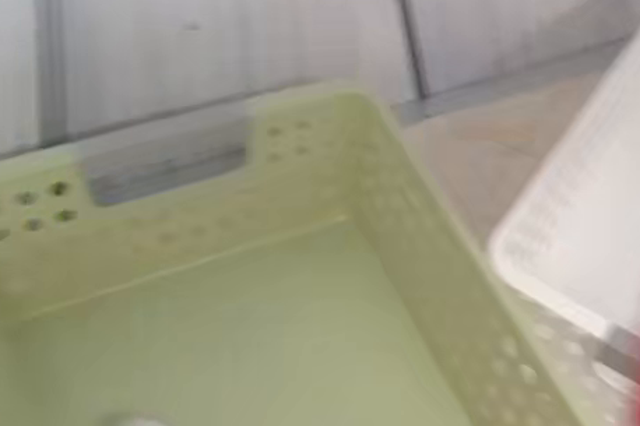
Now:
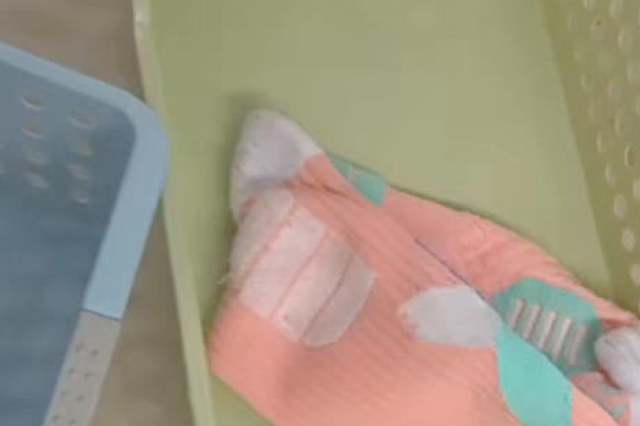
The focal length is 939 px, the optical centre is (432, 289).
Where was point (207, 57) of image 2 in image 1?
[77, 393]
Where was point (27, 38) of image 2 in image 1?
out of view
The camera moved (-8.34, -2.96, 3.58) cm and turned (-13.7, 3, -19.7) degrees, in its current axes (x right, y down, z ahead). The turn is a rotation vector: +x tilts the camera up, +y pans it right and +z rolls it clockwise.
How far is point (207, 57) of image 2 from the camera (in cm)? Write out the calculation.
Match in image 1: (77, 393)
Lens distortion: small, but non-square pixels can throw off triangulation
Depth by eye ~ 38.3 cm
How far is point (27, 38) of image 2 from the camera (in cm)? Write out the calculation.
Match in image 1: out of view, so can't triangulate
Depth by eye ~ 36.4 cm
